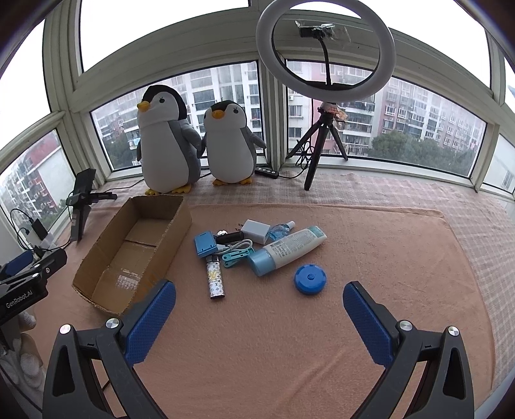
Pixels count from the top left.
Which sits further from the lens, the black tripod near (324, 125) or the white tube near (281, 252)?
the black tripod
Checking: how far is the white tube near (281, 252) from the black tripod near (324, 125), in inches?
12.2 in
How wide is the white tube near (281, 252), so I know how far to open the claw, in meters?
0.042 m
